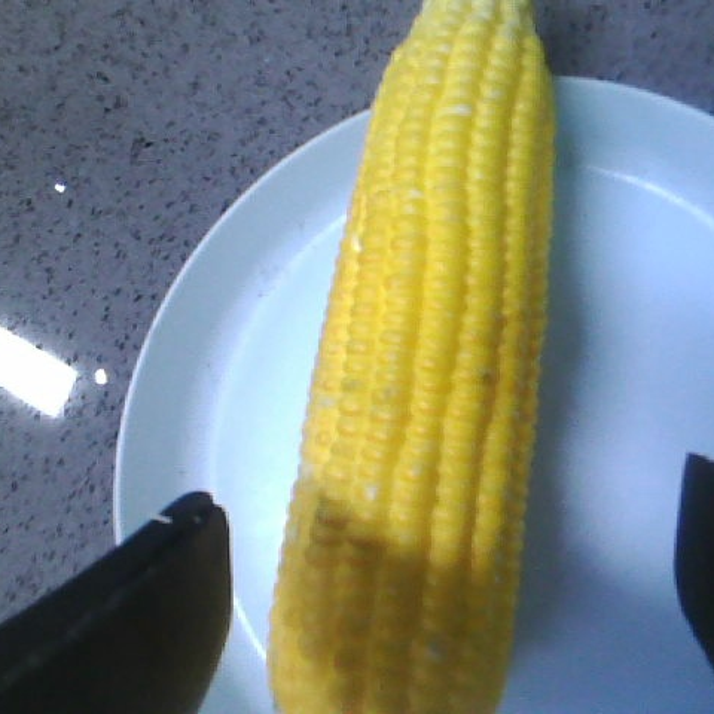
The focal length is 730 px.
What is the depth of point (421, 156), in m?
0.15
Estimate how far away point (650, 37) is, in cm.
19.8
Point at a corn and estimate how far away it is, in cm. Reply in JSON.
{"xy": [393, 621], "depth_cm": 12.9}
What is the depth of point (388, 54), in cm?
22.1
